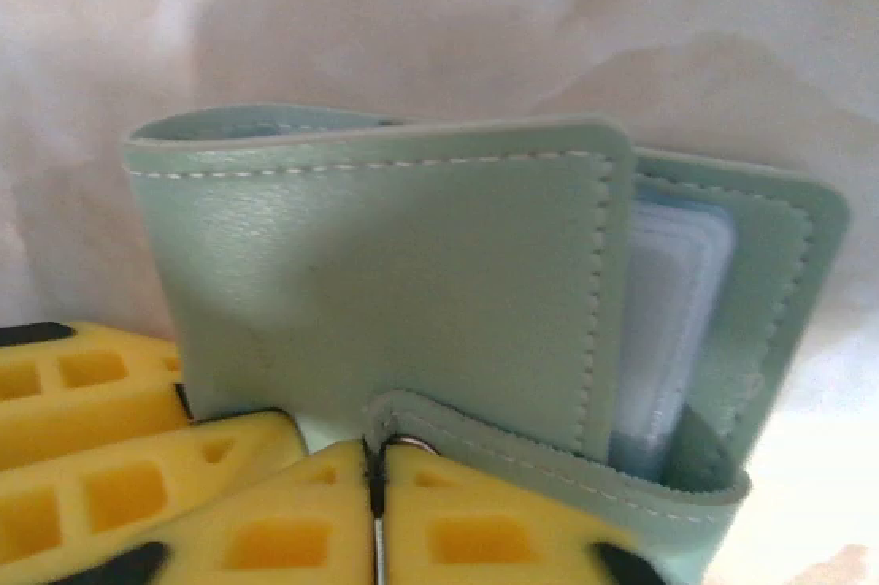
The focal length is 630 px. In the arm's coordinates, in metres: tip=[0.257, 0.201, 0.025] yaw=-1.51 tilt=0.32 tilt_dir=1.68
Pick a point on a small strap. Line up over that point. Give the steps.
Small strap: pixel (552, 463)
Spot straight below the gripper: (414, 395)
Error right in the picture ≈ 0.024 m
Error up in the picture ≈ 0.008 m (as if seen from straight overhead; perspective puts the point's pixel below the landing spot)
Picture right, in the arm's axes = (cos(yaw), sin(yaw)) = (cos(-1.51), sin(-1.51)) = (0.061, -0.998)
Picture up, in the arm's axes = (-sin(yaw), cos(yaw)) = (0.998, 0.061)
Move = error right * picture right + error up * picture up = 0.024 * (0.061, -0.998) + 0.008 * (0.998, 0.061) = (0.009, -0.023) m
Goal = tip + move = (0.257, 0.201) + (0.009, -0.023) = (0.266, 0.178) m
Distance to move = sqrt(0.009^2 + (-0.023)^2) = 0.025 m
Lined up before the move (within 0.02 m)? 0.025 >= 0.02, so no
